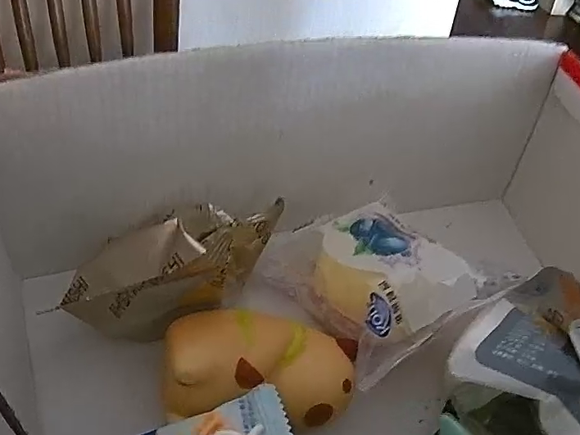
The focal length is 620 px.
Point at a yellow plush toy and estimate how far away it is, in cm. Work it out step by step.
Location: (223, 355)
Edges: (164, 360), (354, 376)
Size in the image = √((354 − 164)² + (376 − 360)²) = 191 px
True size ≈ 6.9 cm
Distance from the camera = focal length × true size ÷ size in the image = 620 × 6.9 ÷ 191 = 22.4 cm
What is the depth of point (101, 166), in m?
0.24
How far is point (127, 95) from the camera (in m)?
0.22
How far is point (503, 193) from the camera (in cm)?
32.6
